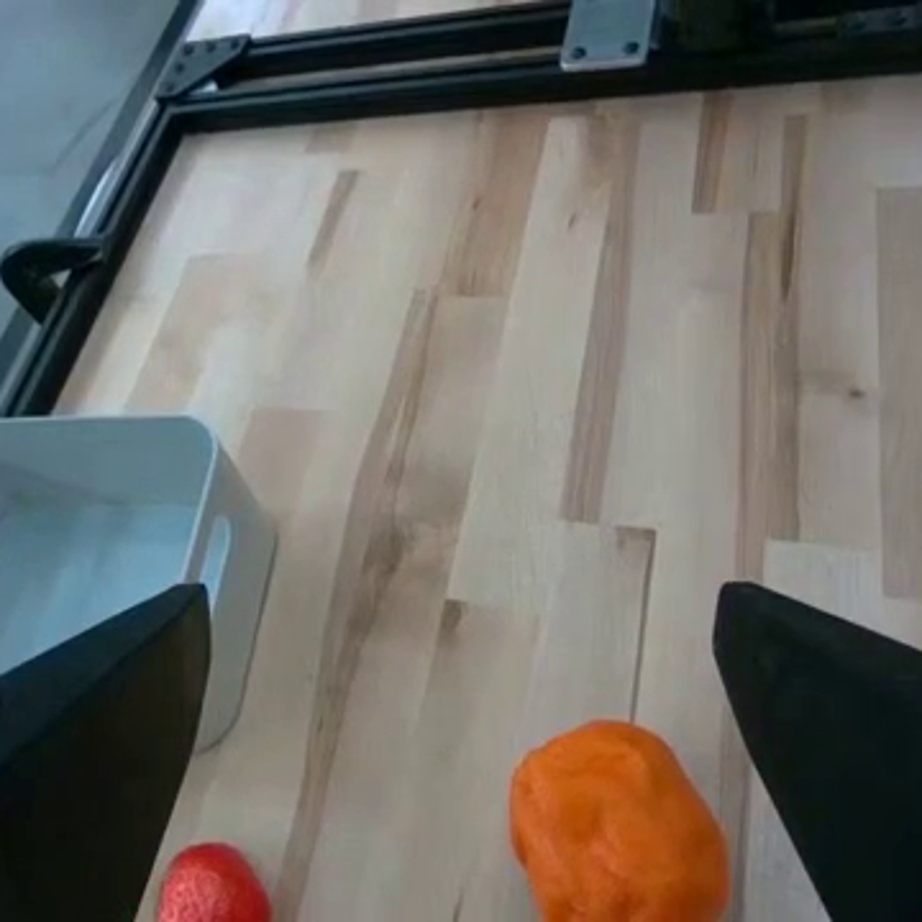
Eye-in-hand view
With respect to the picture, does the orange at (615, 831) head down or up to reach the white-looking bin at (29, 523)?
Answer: up
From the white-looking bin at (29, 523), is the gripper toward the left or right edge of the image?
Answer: right
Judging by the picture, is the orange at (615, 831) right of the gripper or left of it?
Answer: right
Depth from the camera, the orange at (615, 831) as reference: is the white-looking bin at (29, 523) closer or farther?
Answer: farther
